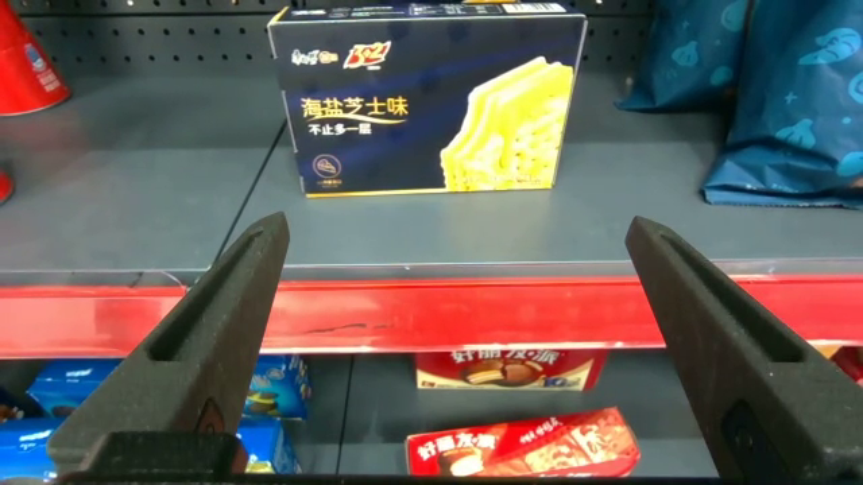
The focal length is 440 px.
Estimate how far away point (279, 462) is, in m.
0.518
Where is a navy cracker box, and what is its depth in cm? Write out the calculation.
Location: (425, 100)
Opposite edges: (283, 103), (572, 92)
Span in the image = √((572 - 283)² + (103 - 92)²) = 289 px
Real span ≈ 18.6 cm
Distance from the camera = focal length · real span / span in the image = 440 · 18.6 / 289 = 28.3 cm
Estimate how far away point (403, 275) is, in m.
0.259
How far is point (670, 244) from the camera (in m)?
0.112
